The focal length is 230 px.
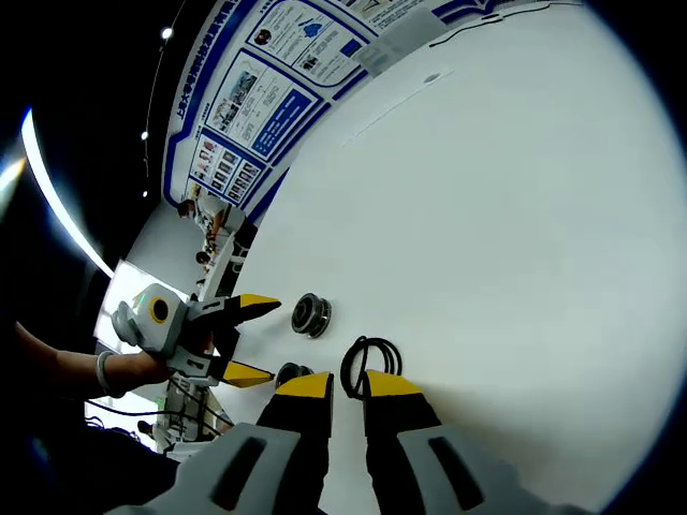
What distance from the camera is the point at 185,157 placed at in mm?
2394

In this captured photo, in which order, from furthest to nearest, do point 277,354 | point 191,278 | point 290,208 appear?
point 191,278, point 290,208, point 277,354

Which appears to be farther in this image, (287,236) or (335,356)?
(287,236)

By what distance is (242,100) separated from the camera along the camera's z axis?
5.685 ft

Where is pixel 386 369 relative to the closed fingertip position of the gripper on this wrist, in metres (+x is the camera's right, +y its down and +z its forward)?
(0.021, 0.006, 0.010)

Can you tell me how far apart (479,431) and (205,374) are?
235mm

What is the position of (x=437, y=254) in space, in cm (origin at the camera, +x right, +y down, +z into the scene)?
(6.3, -0.8, 15.1)

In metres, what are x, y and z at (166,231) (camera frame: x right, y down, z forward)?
(-3.288, -0.632, 3.152)

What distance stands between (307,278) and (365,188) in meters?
0.137

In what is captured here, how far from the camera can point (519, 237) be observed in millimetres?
106

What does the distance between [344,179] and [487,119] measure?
24.4 centimetres

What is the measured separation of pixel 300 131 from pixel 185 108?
158.6 centimetres

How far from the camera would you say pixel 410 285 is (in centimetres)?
15.7

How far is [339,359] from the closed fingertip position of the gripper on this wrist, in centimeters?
5.2

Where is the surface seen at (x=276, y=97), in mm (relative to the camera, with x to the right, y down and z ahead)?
(-709, -1682, 1728)

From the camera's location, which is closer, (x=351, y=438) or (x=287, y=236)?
(x=351, y=438)

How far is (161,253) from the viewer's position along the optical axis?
302.5 cm

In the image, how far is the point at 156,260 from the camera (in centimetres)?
294.1

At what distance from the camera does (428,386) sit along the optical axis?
0.110 meters

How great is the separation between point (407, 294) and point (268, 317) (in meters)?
0.242

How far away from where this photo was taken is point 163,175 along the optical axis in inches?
105.43

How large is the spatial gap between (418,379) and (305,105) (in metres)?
2.416

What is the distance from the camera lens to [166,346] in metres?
0.177

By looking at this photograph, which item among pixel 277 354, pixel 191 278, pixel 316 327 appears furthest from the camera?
pixel 191 278

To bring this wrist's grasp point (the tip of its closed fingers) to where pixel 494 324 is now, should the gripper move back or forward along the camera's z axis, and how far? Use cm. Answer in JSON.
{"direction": "back", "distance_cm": 2.6}

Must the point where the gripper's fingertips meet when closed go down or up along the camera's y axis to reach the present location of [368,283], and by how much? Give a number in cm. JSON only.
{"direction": "up", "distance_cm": 4.7}

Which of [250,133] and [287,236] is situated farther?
[250,133]
